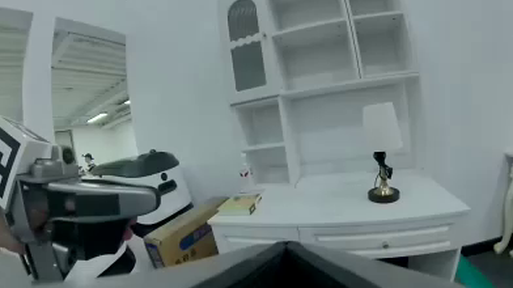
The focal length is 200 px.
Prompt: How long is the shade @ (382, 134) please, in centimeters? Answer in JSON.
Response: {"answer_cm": 18.1}

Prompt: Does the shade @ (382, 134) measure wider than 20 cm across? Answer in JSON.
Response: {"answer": false}

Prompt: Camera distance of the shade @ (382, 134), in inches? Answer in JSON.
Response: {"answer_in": 27.3}

